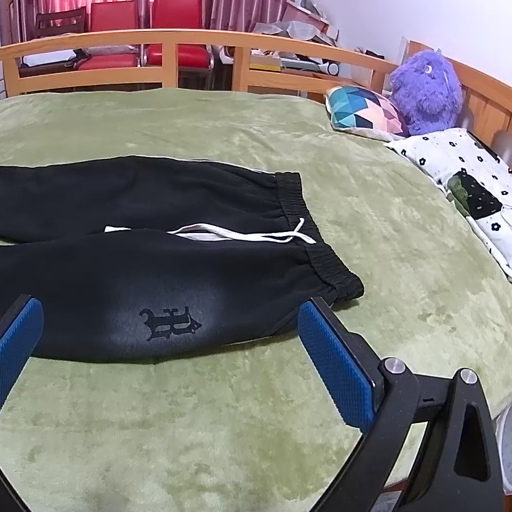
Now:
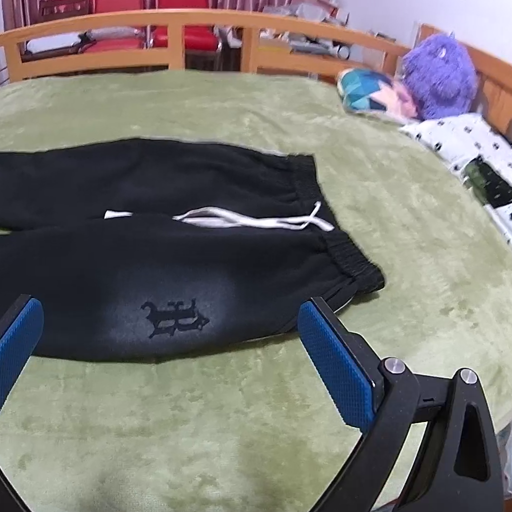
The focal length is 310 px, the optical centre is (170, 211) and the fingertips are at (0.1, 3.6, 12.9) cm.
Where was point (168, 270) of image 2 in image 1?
[163, 280]
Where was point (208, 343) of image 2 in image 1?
[201, 345]
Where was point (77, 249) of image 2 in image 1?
[80, 261]
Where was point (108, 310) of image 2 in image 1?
[109, 316]
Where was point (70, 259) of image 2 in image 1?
[73, 269]
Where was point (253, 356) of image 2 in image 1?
[241, 356]
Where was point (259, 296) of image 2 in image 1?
[246, 303]
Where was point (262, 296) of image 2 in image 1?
[248, 303]
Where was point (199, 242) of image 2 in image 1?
[192, 254]
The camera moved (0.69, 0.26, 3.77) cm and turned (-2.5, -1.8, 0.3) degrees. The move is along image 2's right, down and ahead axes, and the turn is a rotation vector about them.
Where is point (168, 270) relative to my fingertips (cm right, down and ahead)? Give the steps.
Match in image 1: (163, 280)
Lens distortion: small
With the camera's turn undone = (163, 280) rotated by (2.5, 1.8, -0.3) degrees = (173, 266)
Parallax in x = 173 - 168 = 5 px, too small to triangulate
Depth: about 35.5 cm
Right of the camera = (x - centre x) * depth / focal length = (168 - 170) * 35.5 / 310 = -0.2 cm
Down from the camera = (y - centre y) * depth / focal length = (270 - 211) * 35.5 / 310 = 6.8 cm
Offset = (right, down, depth) - fingertips = (-0.2, 6.8, 35.5) - (0.1, 3.6, 12.9) = (-0.3, 3.2, 22.6) cm
Is that point where the fingertips would close? no
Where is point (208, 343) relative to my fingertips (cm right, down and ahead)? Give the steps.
Match in image 1: (201, 345)
Lens distortion: too large to triangulate
Depth: about 28.9 cm
Right of the camera: about 3.8 cm
Down from the camera: about 13.3 cm
Offset = (right, down, depth) - fingertips = (3.8, 13.3, 28.9) - (0.1, 3.6, 12.9) = (3.7, 9.7, 16.0) cm
Is that point where the fingertips would close? no
